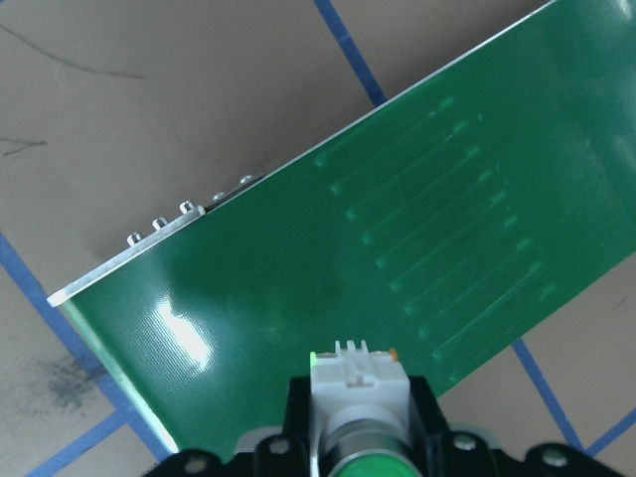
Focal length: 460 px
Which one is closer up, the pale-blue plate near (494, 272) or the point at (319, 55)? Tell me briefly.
No pale-blue plate in view, so I can't say.
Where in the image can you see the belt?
(417, 248)
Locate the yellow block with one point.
There isn't a yellow block in this view.
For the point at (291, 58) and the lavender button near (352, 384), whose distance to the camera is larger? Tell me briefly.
I can't tell, because I don't see any lavender button.
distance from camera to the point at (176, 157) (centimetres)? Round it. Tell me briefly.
Approximately 28 cm.
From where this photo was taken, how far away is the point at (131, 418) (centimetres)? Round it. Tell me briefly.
About 29 cm from the camera.
